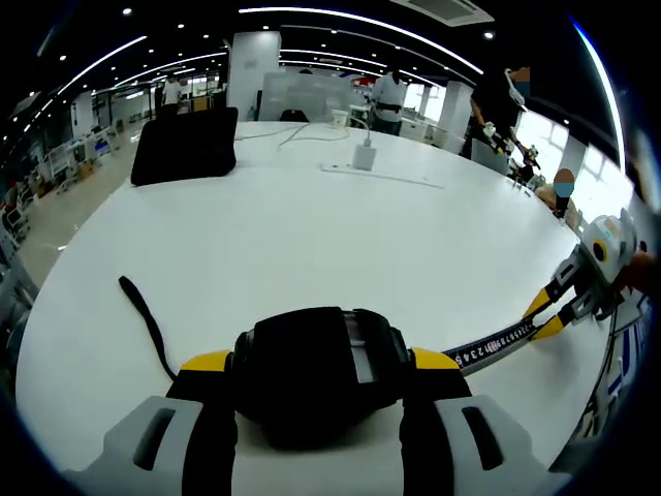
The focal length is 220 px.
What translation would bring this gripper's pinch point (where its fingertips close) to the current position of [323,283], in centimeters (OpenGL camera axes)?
(-0.5, 2.9, -9.4)

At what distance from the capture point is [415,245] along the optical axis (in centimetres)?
27.5

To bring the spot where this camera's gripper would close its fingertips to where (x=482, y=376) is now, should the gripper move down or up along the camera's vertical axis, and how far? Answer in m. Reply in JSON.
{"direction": "down", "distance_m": 0.059}

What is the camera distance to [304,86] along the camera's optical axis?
0.869 metres

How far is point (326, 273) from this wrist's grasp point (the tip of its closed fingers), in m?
0.111

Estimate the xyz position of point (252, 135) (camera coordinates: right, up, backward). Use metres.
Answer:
(-0.234, 0.377, -0.609)

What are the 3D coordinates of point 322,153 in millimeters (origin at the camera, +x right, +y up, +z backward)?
(-5, 252, -517)

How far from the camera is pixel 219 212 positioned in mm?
276

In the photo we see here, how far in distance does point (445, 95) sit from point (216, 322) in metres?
7.078

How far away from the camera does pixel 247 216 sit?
27.5 centimetres

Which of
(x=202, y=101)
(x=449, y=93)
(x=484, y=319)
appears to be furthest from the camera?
(x=449, y=93)

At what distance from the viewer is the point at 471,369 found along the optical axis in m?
0.142

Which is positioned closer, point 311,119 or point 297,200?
point 297,200

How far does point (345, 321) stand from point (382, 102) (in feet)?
10.472

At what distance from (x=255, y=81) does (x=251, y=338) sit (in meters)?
5.587

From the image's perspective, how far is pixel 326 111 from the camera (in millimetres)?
943

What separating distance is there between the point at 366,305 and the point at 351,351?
0.124 metres

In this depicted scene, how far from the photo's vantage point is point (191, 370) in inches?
2.88

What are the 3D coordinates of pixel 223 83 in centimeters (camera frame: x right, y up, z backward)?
(-241.0, 403.2, -362.1)

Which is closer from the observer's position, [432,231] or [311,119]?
[432,231]

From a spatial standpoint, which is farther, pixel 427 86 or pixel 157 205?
pixel 427 86

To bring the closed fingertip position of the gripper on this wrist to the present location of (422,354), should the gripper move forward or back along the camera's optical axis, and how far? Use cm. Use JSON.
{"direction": "back", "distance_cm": 2.7}

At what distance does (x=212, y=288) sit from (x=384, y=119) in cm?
315.3

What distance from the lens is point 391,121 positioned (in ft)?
8.372

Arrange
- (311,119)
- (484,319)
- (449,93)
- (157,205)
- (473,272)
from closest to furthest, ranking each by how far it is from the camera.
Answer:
(484,319) → (473,272) → (157,205) → (311,119) → (449,93)

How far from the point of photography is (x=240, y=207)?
0.291m

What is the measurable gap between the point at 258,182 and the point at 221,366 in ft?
1.082
